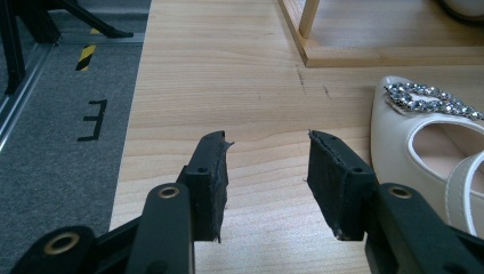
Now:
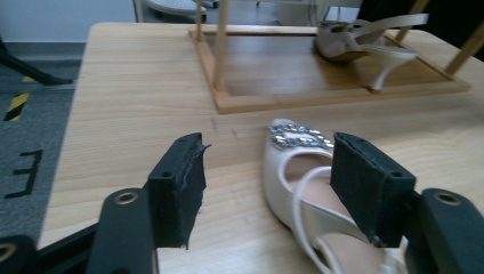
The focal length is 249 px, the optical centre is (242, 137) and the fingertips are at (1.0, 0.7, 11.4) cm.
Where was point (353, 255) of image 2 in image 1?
out of view
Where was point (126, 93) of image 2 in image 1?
[198, 36]
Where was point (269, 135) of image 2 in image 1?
[385, 95]
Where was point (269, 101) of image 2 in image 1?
[371, 55]
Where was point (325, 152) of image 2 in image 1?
[474, 124]
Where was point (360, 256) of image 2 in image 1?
out of view
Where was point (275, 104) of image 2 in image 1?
[378, 60]
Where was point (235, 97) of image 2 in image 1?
[327, 48]
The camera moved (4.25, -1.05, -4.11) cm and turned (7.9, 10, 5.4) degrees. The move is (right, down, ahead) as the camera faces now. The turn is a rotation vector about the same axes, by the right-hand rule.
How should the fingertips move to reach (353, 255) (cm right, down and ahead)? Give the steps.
Match in image 1: out of view, so can't triangulate
Estimated depth ~ 15.1 cm
Right of the camera = (x - centre x) * depth / focal length = (353 - 242) * 15.1 / 249 = 6.7 cm
Down from the camera = (y - centre y) * depth / focal length = (255 - 137) * 15.1 / 249 = 7.2 cm
From the fingertips = (right, down, depth) - fingertips = (6.7, 7.2, 15.1) - (1.0, 0.7, 11.4) = (5.7, 6.5, 3.7) cm
Between the fingers? no
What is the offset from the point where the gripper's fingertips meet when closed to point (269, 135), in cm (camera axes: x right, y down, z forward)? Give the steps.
Match in image 1: (385, 95)
Lens distortion: small
Corrected for the turn = (385, 95) rotated by (-7.9, -10, -5.4) degrees = (328, 122)
Disparity in x = 328 - 269 = 59 px
Pixels from centre = 328 - 242 = 86 px
Depth = (focal length * move right - pixels from centre * move ahead) / disparity = (249 * 4.25 - 86 * (-4.11)) / 59 = (1058.25 - (-353.46)) / 59 = 1411.71 / 59 = 23.9 cm
Right of the camera = (x - centre x) * depth / focal length = (269 - 242) * 23.9 / 249 = 2.6 cm
Down from the camera = (y - centre y) * depth / focal length = (135 - 137) * 23.9 / 249 = -0.2 cm
From the fingertips = (right, down, depth) - fingertips = (2.6, -0.2, 23.9) - (1.0, 0.7, 11.4) = (1.6, -0.9, 12.5) cm
Between the fingers? no
